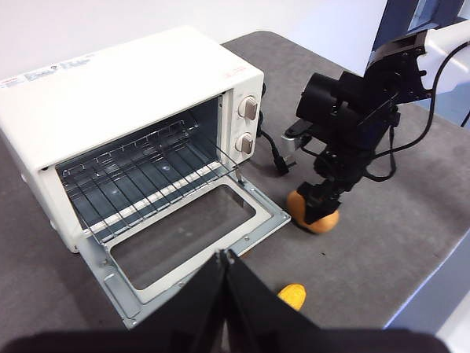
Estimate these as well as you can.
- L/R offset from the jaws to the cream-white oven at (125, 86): 14 cm to the left
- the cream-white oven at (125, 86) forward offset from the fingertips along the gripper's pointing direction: 42 cm
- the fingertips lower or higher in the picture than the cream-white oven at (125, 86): Lower
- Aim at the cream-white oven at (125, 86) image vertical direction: Up
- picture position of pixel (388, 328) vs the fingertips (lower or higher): Lower
